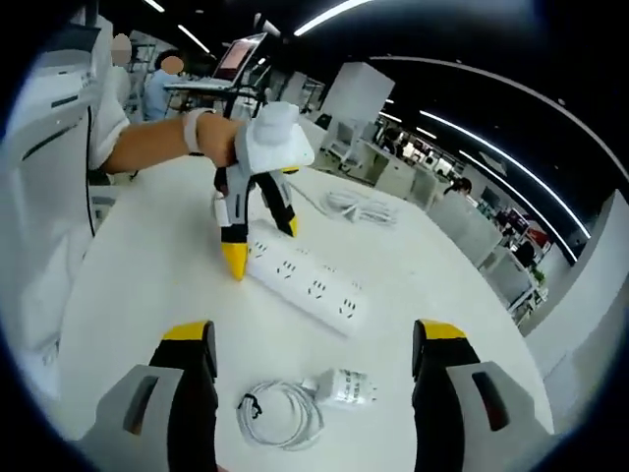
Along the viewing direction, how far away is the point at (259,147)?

Roughly 178 millimetres.

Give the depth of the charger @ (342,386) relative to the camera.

Roughly 149 millimetres.

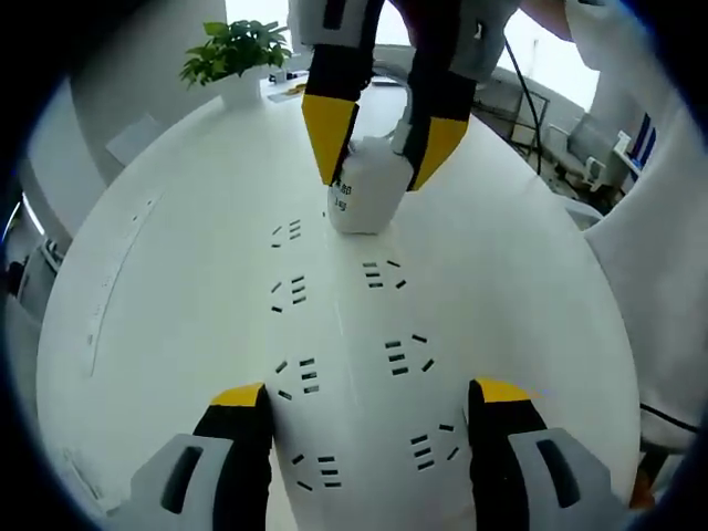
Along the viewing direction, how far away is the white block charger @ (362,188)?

Roughly 115 millimetres.

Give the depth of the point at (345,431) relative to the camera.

Roughly 78 millimetres.

